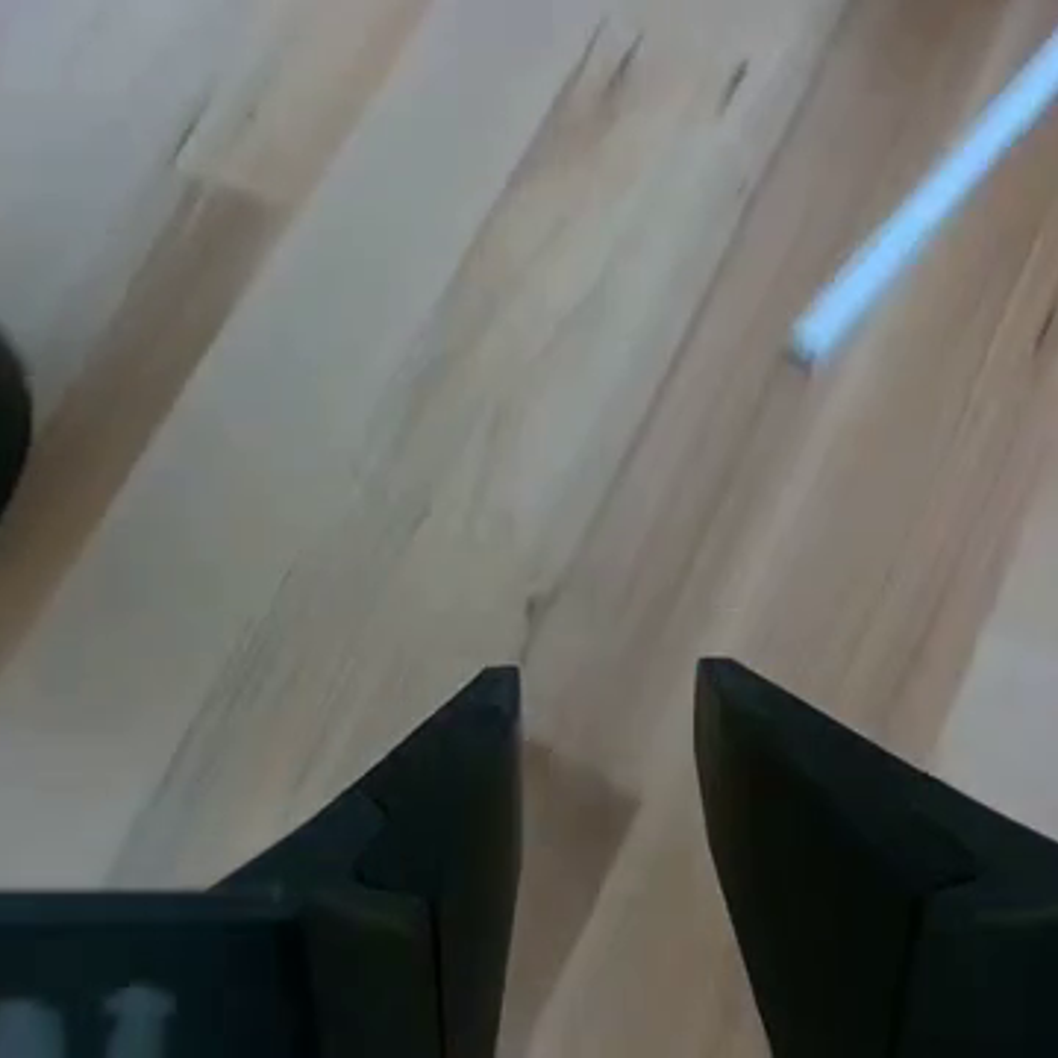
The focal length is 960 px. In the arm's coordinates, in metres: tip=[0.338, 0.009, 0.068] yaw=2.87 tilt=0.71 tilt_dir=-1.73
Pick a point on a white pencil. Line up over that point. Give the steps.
White pencil: pixel (1056, 63)
Where the gripper would land: (607, 778)
Offset right in the image ≈ 0.107 m
Offset up in the image ≈ 0.154 m
Image right, in the arm's axes = (cos(yaw), sin(yaw)) = (cos(2.87), sin(2.87)) = (-0.963, 0.268)
Image up, in the arm's axes = (-sin(yaw), cos(yaw)) = (-0.268, -0.963)
Move = offset right × image right + offset up × image up = 0.107 × (-0.963, 0.268) + 0.154 × (-0.268, -0.963) = (-0.144, -0.120) m
Goal = tip + move = (0.338, 0.009) + (-0.144, -0.120) = (0.194, -0.111) m
Distance to move = √((-0.144)² + (-0.120)²) = 0.187 m
Lined up to begin with (within 0.02 m)? 0.187 ≥ 0.02, so no
